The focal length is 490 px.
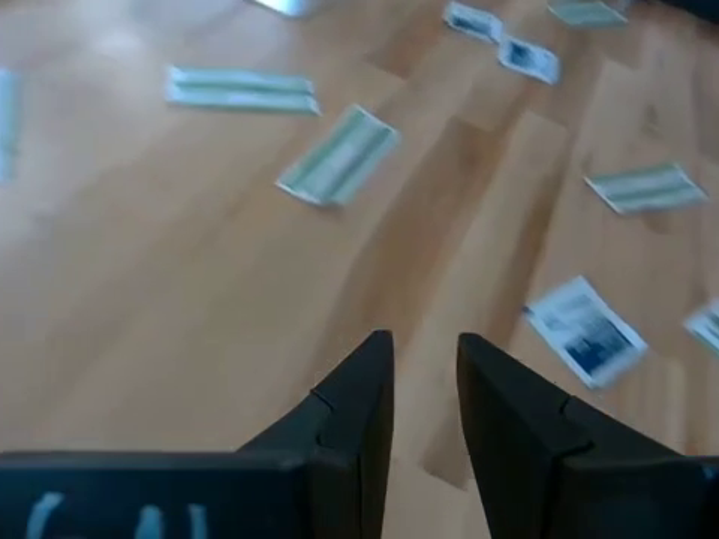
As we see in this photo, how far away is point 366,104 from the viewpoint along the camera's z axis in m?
0.326

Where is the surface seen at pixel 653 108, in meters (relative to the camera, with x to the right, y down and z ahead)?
(0.248, -0.136, 0.392)

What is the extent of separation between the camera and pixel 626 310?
0.254 meters

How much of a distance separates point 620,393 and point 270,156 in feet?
0.729

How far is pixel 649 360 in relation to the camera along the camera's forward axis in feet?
0.777

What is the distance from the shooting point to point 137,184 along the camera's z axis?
0.252 meters

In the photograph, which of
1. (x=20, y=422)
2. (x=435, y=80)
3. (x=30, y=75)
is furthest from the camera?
(x=435, y=80)

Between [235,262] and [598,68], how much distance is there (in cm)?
37.3

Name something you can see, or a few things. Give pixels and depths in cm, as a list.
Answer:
- square packet (586, 330): 24.2 cm

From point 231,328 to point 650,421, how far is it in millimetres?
196

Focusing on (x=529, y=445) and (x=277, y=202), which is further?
(x=277, y=202)

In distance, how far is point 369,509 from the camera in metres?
0.062

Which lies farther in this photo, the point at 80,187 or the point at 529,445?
the point at 80,187

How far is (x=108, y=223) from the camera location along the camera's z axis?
23.5 cm

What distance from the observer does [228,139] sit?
28.4cm

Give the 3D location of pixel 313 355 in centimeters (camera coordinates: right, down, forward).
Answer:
(-1.9, 3.7, 21.1)

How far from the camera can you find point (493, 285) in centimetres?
25.0

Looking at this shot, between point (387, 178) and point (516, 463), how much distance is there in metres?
0.230
